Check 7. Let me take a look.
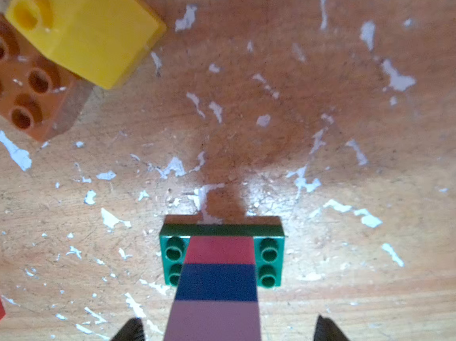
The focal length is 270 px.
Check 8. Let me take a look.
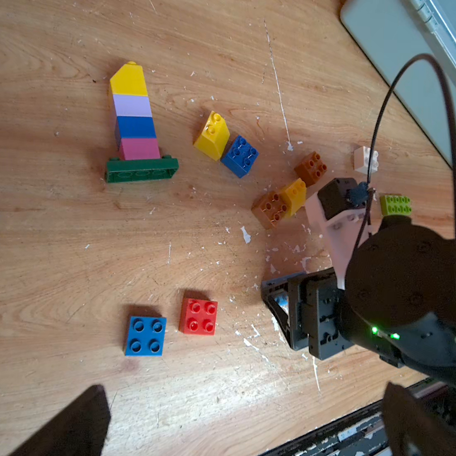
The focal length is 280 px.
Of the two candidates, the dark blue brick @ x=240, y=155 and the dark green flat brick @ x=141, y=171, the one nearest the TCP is the dark green flat brick.
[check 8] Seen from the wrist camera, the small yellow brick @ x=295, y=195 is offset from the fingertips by 6 centimeters right.
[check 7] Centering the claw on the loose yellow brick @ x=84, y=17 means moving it 4 centimeters left and 9 centimeters up.
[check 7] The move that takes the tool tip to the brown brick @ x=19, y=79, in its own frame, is 8 centimeters left, 8 centimeters up and 4 centimeters forward.
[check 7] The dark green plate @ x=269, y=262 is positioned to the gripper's right.
